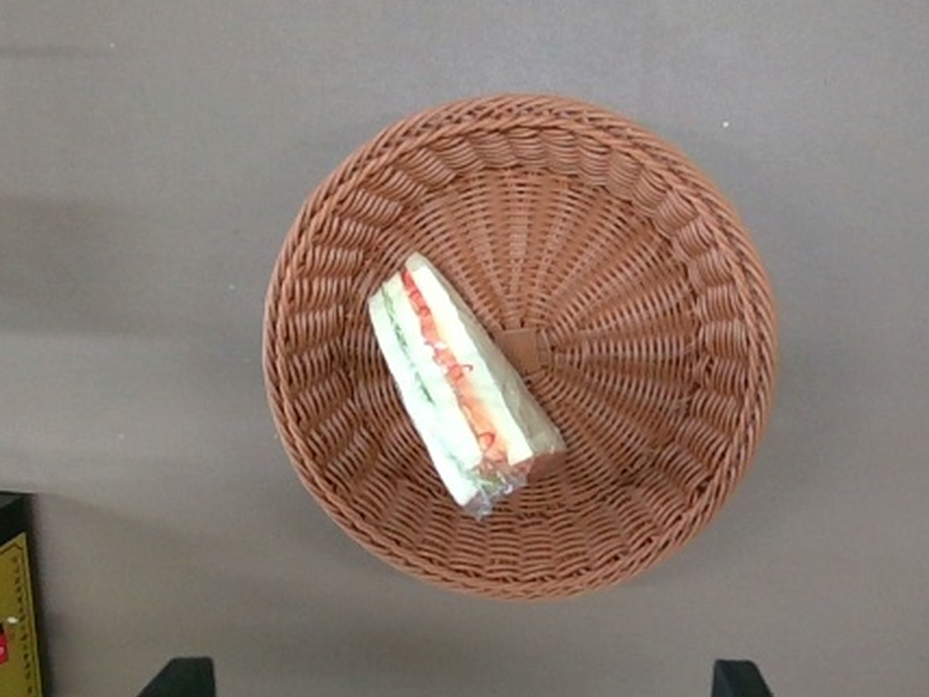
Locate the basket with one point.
[658, 302]
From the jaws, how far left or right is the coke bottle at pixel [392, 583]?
No coke bottle visible.
